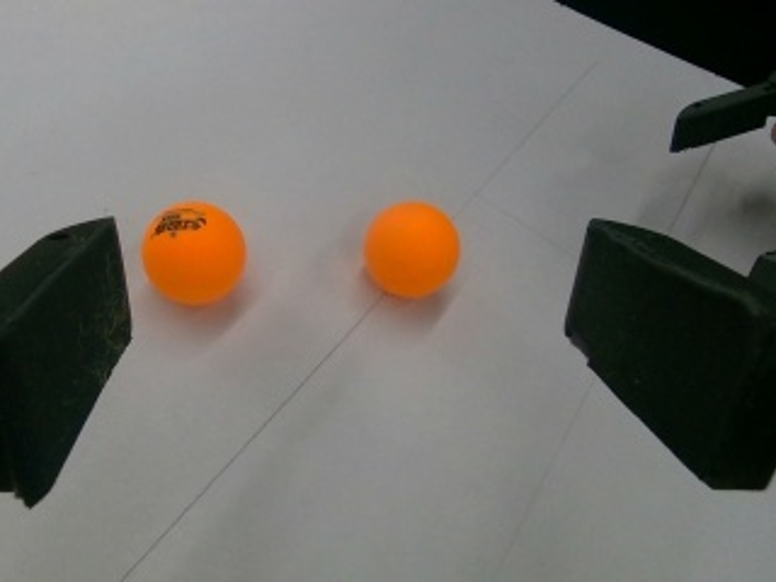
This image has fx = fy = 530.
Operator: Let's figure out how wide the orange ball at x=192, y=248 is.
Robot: 38 millimetres.
